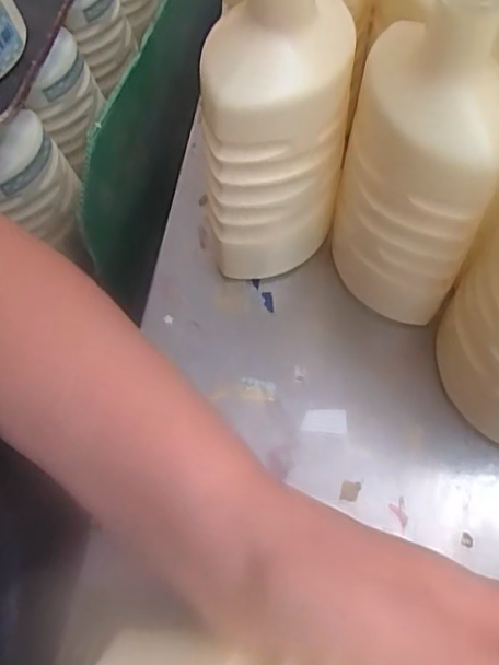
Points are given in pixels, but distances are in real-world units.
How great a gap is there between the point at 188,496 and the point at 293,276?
21.3cm

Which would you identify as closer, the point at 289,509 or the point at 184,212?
the point at 289,509

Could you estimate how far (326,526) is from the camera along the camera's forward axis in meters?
0.23

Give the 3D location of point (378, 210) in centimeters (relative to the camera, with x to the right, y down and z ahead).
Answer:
(7.0, -6.6, 32.9)

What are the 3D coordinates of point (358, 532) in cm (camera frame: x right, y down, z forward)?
(4.0, 7.1, 23.7)

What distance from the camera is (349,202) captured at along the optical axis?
353 millimetres

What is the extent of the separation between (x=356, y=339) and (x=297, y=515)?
19.4 centimetres

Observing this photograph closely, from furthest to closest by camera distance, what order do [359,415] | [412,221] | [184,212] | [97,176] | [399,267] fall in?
[97,176] > [184,212] > [359,415] > [399,267] > [412,221]

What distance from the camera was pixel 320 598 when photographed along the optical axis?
216 mm

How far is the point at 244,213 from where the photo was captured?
35.6 cm

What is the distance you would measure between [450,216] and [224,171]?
11.9 centimetres

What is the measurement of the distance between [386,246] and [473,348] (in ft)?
0.24

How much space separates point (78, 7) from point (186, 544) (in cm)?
59.5

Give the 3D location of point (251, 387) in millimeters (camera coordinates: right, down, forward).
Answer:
(2, 33, 404)

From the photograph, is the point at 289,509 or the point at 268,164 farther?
the point at 268,164

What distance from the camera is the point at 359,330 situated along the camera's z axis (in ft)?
1.37

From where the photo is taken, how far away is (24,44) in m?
0.49

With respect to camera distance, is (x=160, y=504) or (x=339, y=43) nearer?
(x=160, y=504)

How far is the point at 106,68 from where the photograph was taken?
715mm

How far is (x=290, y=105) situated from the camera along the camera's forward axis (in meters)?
0.28

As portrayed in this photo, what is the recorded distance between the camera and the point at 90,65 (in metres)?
0.69

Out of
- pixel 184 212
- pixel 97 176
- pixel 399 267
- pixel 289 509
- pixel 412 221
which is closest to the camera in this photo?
pixel 289 509

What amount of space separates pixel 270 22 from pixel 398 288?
0.18 meters
